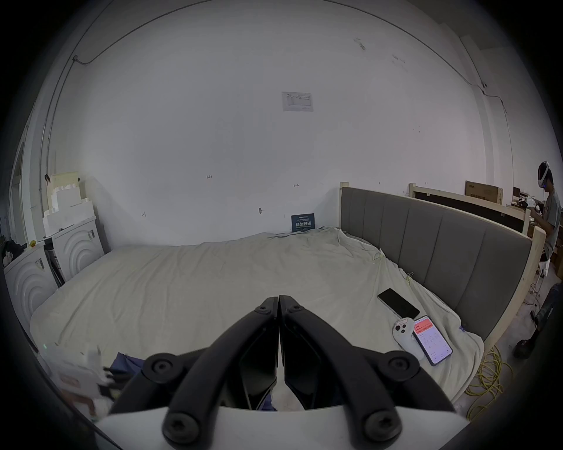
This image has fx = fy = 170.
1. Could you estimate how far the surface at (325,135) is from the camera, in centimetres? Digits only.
110.2
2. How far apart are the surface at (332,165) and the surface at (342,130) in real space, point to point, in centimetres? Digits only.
30.5
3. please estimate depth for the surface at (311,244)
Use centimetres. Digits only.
94.1
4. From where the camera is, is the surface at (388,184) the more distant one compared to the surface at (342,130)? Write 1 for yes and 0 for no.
1
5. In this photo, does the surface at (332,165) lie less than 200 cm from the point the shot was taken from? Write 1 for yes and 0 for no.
1
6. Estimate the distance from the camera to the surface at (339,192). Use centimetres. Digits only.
118.0
